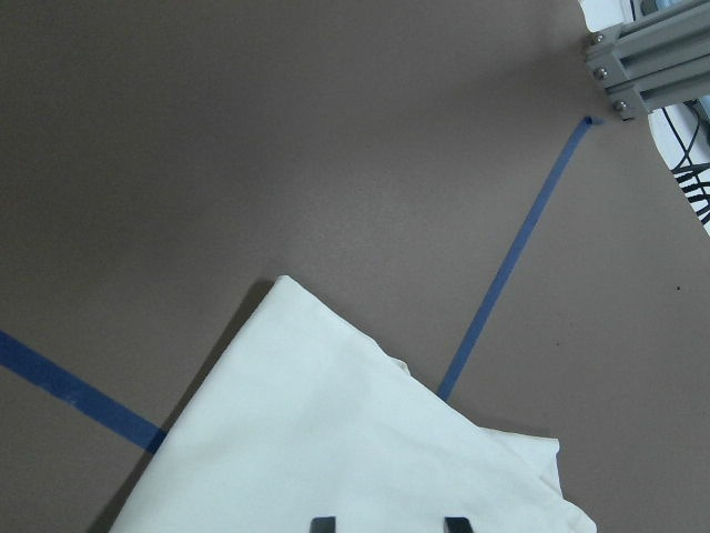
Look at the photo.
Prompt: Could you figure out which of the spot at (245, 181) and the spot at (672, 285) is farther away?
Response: The spot at (672, 285)

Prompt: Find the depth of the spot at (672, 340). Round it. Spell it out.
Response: Forty-six centimetres

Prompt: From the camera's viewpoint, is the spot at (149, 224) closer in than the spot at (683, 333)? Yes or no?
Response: Yes

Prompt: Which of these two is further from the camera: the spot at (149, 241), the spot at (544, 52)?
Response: The spot at (544, 52)

